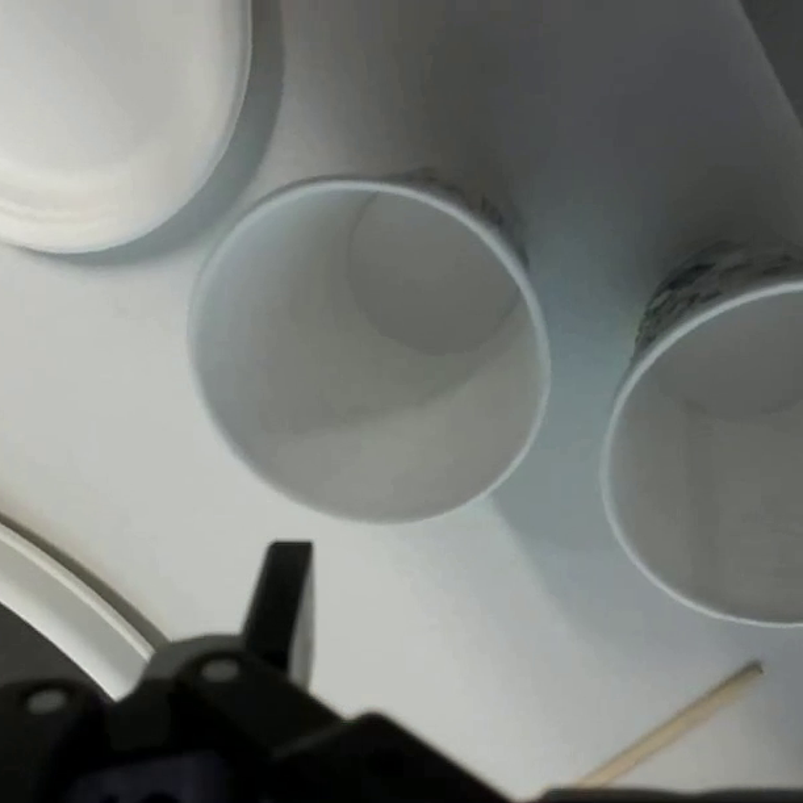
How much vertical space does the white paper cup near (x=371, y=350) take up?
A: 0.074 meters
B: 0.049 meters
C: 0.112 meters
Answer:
C
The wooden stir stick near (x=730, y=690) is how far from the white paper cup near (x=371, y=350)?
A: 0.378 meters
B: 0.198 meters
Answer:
B
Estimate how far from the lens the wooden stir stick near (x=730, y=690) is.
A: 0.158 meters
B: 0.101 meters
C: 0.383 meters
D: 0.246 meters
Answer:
C
